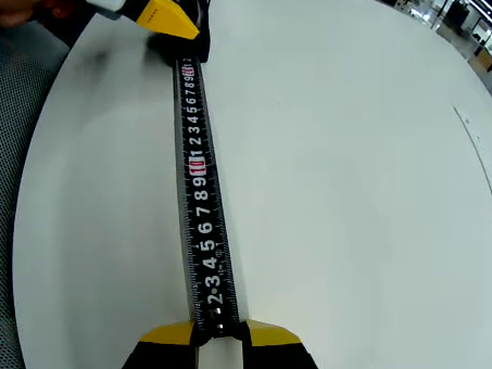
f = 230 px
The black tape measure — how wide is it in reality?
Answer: About 23 mm
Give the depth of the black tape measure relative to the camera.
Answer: About 124 mm
